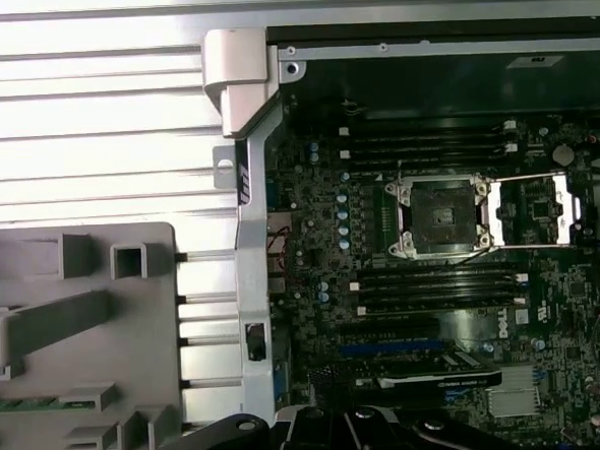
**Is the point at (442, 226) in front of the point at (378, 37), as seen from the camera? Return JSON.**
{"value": false}

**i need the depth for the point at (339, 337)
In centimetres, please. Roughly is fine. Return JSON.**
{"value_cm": 36}

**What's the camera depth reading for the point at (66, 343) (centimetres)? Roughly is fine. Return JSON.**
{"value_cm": 37}

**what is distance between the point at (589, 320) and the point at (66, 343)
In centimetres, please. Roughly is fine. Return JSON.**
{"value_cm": 48}

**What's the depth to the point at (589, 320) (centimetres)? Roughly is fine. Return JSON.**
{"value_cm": 36}

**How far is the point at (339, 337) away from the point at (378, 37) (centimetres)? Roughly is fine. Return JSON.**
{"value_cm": 25}

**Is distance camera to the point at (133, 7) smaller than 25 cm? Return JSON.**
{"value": false}

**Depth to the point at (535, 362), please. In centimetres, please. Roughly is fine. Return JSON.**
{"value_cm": 36}

